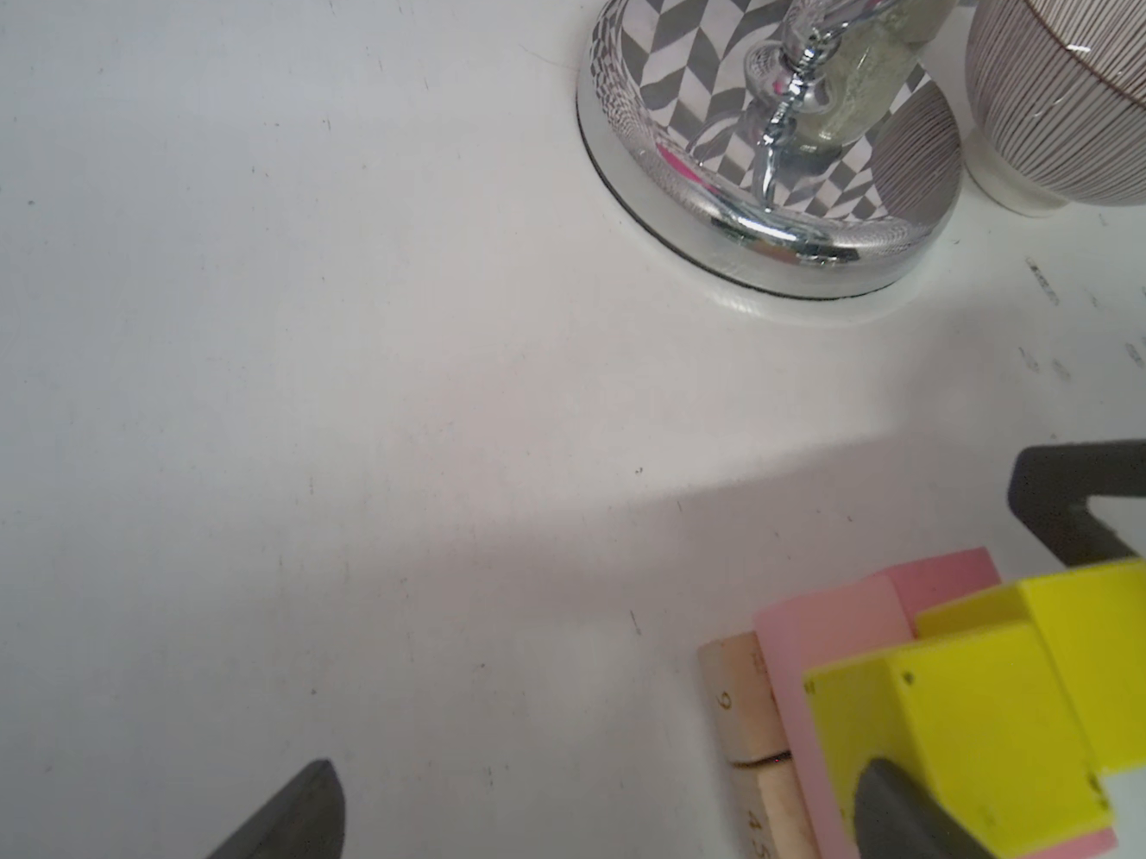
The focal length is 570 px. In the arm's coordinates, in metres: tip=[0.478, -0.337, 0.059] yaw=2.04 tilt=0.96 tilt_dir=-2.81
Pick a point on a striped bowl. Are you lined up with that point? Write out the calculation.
Striped bowl: pixel (1131, 56)
Spot straight below the gripper: (551, 795)
Offset right in the image ≈ 0.233 m
Offset up in the image ≈ 0.258 m
Image right, in the arm's axes = (cos(yaw), sin(yaw)) = (cos(2.04), sin(2.04)) = (-0.452, 0.892)
Image up, in the arm's axes = (-sin(yaw), cos(yaw)) = (-0.892, -0.452)
Move = offset right × image right + offset up × image up = 0.233 × (-0.452, 0.892) + 0.258 × (-0.892, -0.452) = (-0.335, 0.091) m
Target = tip + move = (0.478, -0.337) + (-0.335, 0.091) = (0.143, -0.246) m
Length of the move = √((-0.335)² + 0.091²) = 0.347 m
Lined up (within 0.02 m)? 0.347 ≥ 0.02, so no
